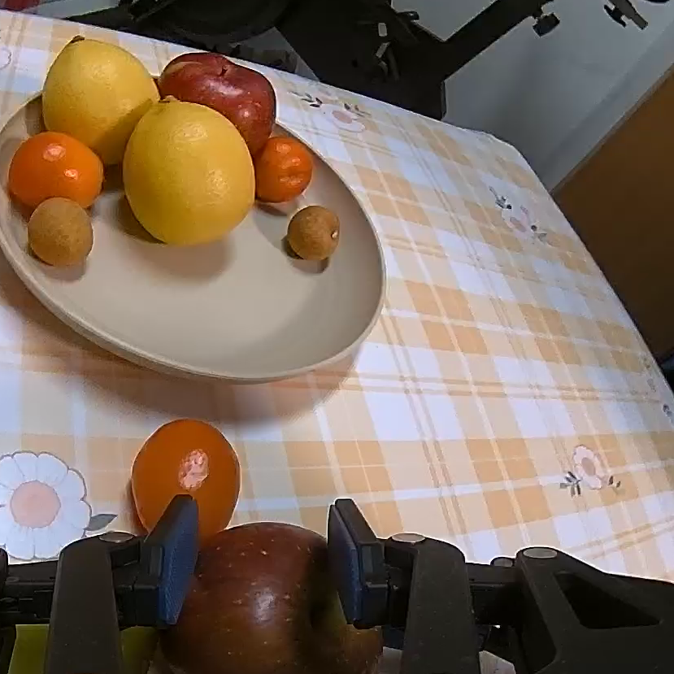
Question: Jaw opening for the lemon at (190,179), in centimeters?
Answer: 5.5cm

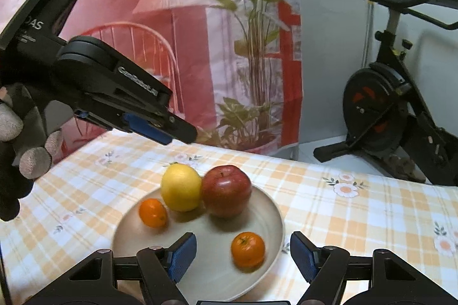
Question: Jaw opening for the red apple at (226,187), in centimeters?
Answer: 5.7cm

